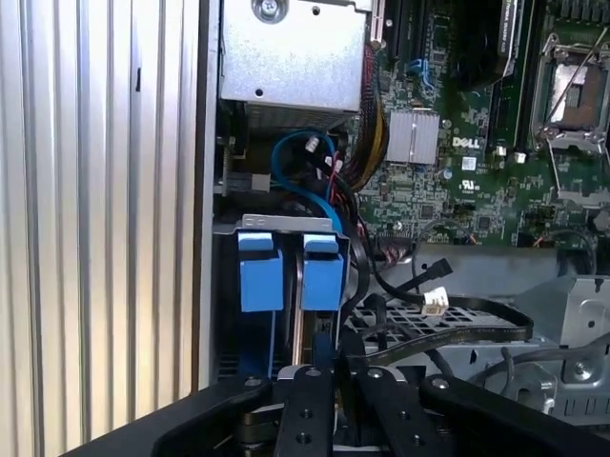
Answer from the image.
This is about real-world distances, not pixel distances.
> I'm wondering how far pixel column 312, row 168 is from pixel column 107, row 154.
17.8 cm.
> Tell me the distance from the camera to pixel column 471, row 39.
28.0 cm.
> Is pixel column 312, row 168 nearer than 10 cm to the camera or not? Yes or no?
No.
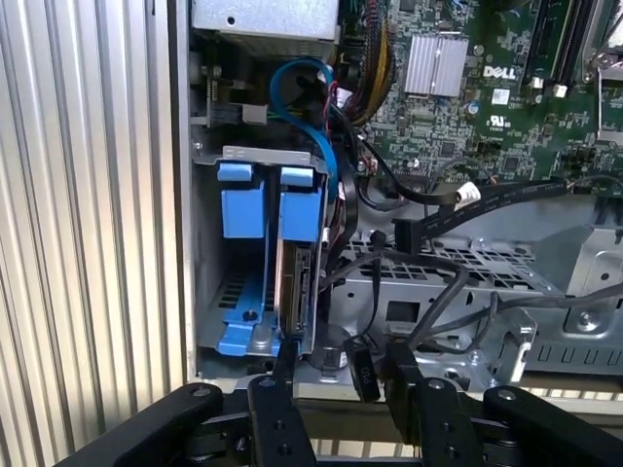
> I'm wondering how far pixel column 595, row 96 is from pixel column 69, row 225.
47.6 cm.
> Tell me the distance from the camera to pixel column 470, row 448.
8.1 cm.
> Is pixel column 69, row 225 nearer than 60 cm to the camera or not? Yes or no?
Yes.
